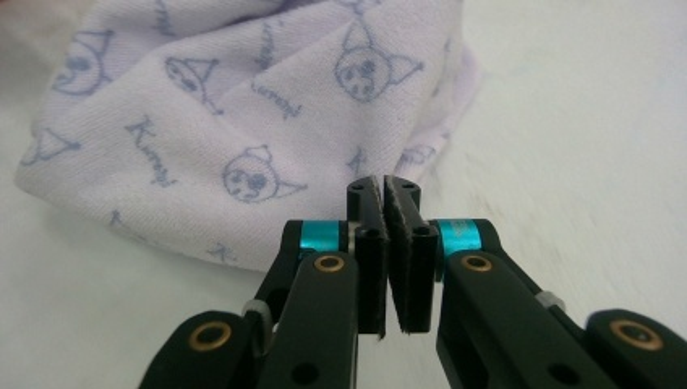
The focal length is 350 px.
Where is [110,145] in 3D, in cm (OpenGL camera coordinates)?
(-8.5, 1.8, -12.9)

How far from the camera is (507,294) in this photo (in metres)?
0.062

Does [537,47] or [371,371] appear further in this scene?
[537,47]

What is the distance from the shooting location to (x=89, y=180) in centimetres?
12.6

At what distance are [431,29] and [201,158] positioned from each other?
0.357 ft

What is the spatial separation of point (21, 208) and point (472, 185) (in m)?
0.222

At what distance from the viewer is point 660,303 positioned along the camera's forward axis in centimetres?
14.5

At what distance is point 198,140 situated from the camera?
0.465ft

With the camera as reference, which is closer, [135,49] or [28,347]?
[28,347]

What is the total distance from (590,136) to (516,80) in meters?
0.056

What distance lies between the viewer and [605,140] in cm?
19.4

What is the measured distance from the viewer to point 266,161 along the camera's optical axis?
15.1 cm

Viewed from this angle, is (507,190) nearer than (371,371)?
No

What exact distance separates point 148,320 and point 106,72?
10.6 centimetres

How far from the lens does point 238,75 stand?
0.545ft

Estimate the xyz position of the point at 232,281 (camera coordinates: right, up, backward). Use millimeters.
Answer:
(-47, -37, -150)

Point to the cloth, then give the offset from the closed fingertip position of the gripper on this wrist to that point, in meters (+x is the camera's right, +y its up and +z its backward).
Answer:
(243,122), offset (-0.054, 0.039, -0.048)

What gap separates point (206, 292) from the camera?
0.147 m
